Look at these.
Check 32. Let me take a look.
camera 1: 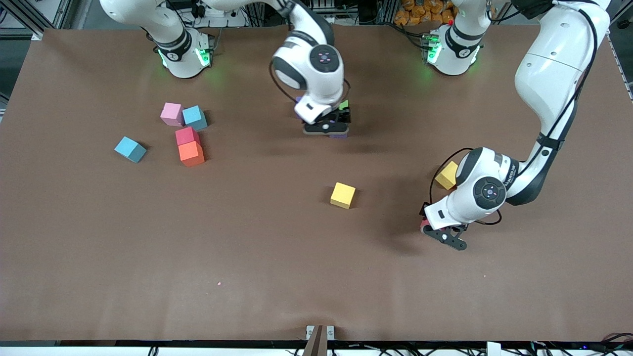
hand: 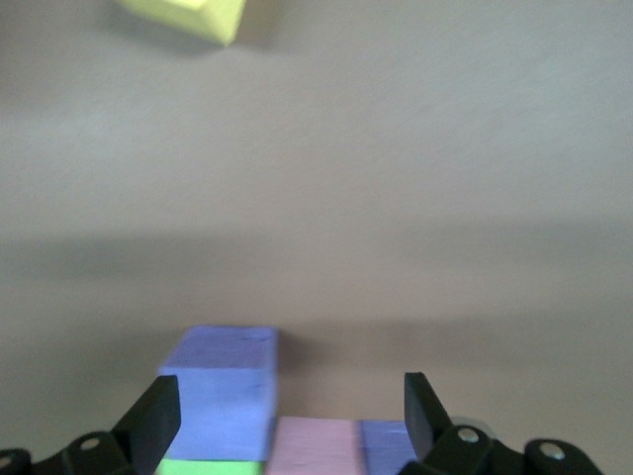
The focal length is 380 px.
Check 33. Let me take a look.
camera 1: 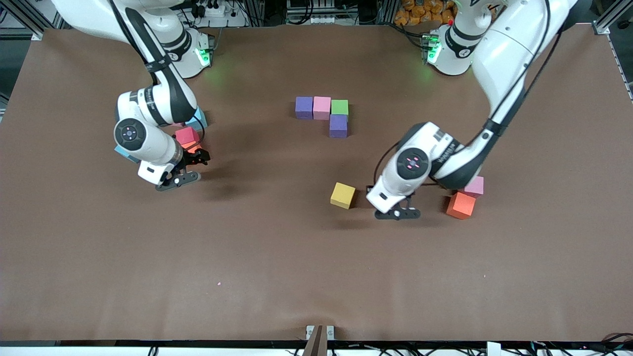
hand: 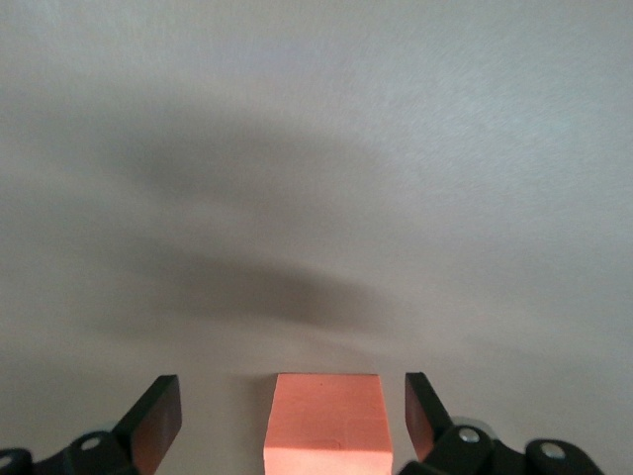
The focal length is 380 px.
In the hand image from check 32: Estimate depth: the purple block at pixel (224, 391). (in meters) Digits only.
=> 0.225
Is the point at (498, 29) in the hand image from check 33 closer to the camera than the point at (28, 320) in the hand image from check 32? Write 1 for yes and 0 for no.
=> 1
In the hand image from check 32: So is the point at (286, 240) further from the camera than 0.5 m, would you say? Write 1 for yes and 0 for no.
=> 0
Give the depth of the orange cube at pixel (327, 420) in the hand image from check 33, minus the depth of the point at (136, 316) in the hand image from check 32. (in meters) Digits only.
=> -0.084
